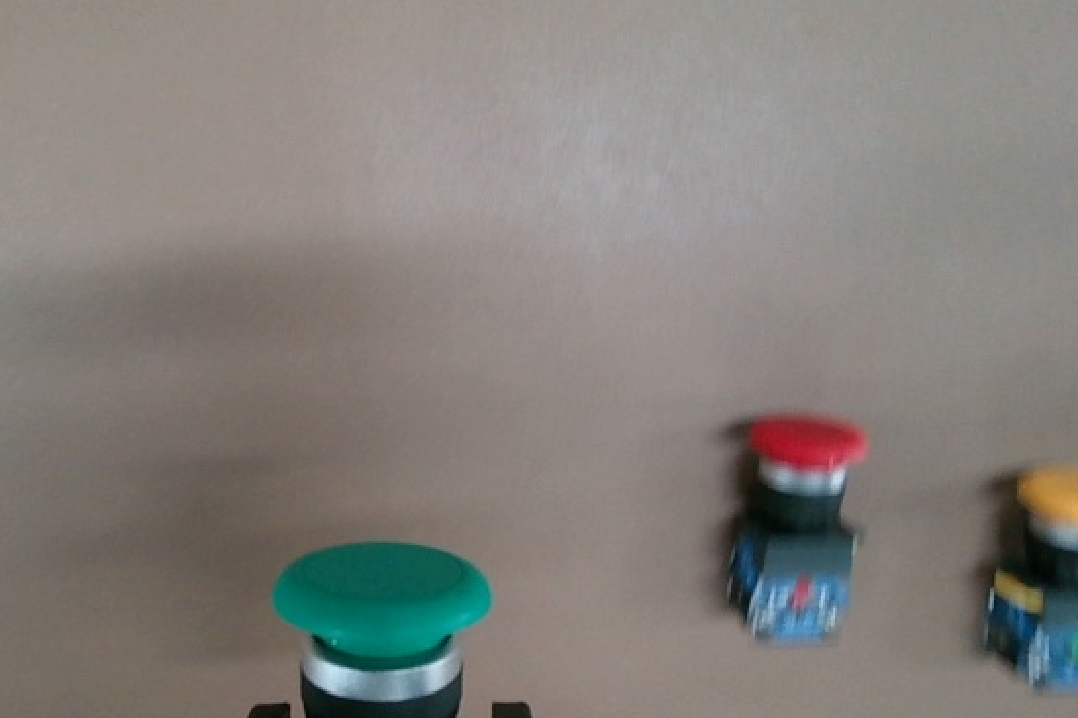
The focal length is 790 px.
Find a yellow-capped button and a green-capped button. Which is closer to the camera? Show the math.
Yellow-capped button: pixel (1052, 492), depth ≈ 28.0 cm
Green-capped button: pixel (380, 600), depth ≈ 13.2 cm
Compare the depths: 13.2 < 28.0
Closer: green-capped button
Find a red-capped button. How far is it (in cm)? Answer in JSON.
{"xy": [797, 441], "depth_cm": 27.1}
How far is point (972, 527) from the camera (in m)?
0.30
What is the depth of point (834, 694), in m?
0.32
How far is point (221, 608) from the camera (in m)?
0.30
